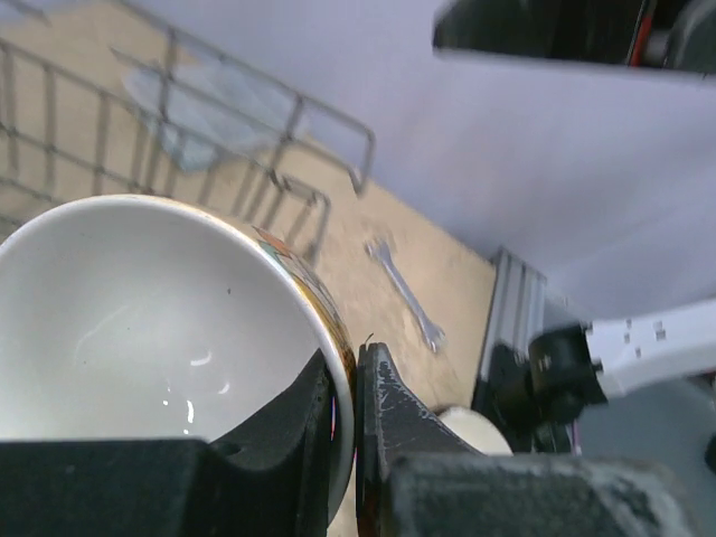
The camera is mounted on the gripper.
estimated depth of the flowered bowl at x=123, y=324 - 17 centimeters
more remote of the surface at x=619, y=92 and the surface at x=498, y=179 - The surface at x=498, y=179
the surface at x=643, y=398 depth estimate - 73 centimeters
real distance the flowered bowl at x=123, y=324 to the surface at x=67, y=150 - 44 centimeters
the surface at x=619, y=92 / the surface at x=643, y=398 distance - 47 centimeters
